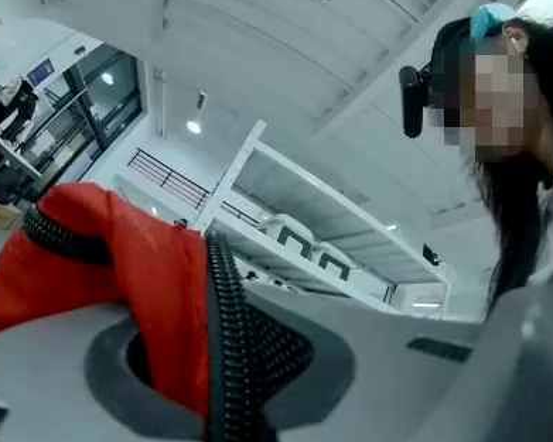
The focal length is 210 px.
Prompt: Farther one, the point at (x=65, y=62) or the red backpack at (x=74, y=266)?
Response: point at (x=65, y=62)

